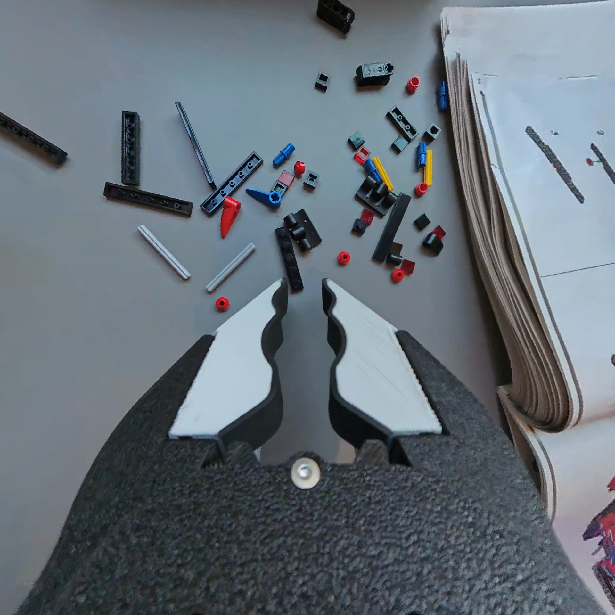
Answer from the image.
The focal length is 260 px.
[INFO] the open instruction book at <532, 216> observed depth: 152 mm
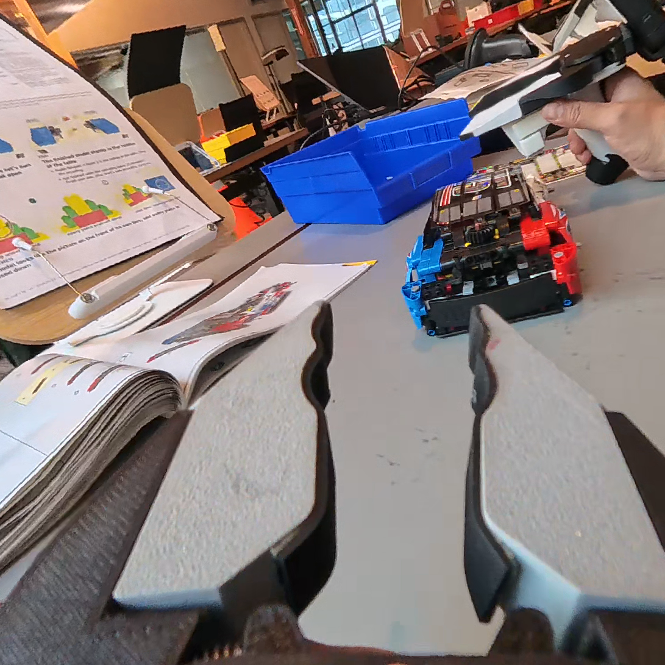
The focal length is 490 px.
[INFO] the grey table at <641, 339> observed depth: 255 mm
